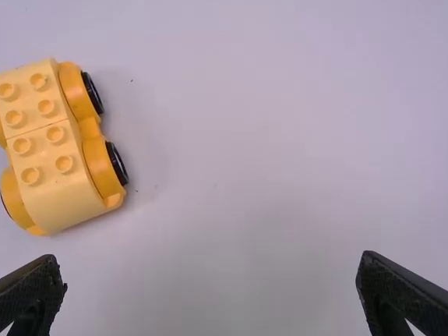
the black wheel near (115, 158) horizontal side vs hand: Left.
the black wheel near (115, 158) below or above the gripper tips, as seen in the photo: Above.
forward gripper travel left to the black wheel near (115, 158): 75 mm.
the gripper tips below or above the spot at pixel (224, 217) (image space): Below.
